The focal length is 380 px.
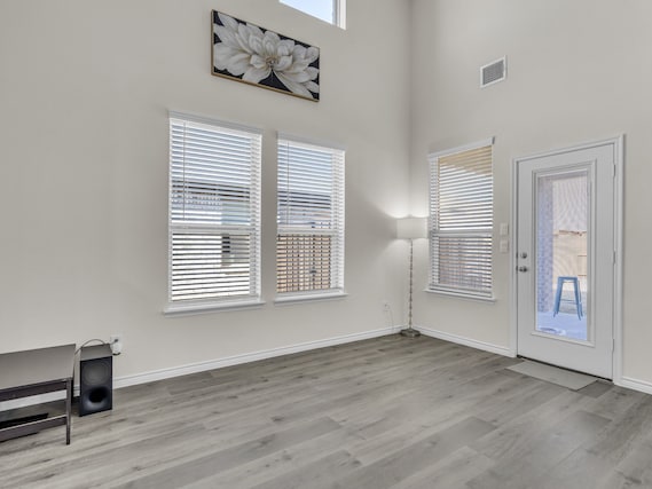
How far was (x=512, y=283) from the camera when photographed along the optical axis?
3924 mm

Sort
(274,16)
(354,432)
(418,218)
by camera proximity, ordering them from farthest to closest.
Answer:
(418,218) → (274,16) → (354,432)

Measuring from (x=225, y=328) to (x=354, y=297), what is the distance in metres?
1.64

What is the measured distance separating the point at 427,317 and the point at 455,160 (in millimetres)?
2003

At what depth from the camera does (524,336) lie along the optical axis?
3845mm

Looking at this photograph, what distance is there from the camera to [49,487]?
1.88 m

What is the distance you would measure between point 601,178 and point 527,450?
94.7 inches

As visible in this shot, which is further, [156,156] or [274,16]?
[274,16]

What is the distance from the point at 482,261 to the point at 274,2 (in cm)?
358

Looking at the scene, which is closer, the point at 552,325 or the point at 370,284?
the point at 552,325

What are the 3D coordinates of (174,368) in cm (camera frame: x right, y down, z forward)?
(-135, 111, 338)

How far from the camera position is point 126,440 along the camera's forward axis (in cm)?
233

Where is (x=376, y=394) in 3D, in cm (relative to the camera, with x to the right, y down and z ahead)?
(41, 121, 302)

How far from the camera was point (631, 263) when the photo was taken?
10.1 feet

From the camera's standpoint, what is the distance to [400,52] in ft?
16.4

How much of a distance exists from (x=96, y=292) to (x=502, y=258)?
153 inches

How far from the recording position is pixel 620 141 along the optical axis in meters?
3.13

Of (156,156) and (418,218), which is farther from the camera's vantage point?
(418,218)

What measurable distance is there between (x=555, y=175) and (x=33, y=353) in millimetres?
4607

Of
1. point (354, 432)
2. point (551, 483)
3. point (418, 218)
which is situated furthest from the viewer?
point (418, 218)

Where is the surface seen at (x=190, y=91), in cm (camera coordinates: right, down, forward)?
(-123, -140, 345)

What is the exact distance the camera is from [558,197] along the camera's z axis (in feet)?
11.7

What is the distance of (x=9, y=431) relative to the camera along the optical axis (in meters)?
2.17
